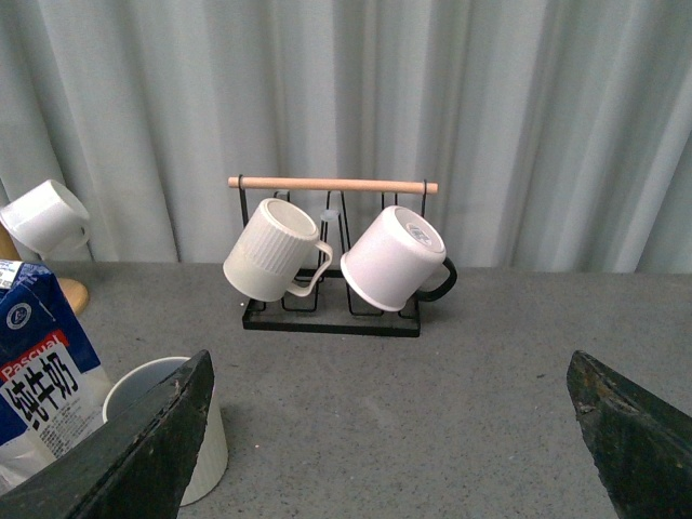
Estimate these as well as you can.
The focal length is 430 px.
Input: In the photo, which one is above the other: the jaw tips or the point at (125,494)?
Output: the jaw tips
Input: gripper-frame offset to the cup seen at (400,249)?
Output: 47 millimetres right, then 140 millimetres down, then 319 millimetres forward
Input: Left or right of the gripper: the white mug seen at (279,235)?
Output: left
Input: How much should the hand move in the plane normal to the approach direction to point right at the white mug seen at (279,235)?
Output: 81 millimetres left, then 133 millimetres down
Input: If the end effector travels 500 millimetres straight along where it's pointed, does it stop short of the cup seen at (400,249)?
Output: no
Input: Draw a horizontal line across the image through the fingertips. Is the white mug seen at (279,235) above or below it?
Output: above
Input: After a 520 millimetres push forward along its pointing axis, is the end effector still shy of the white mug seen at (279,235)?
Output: no
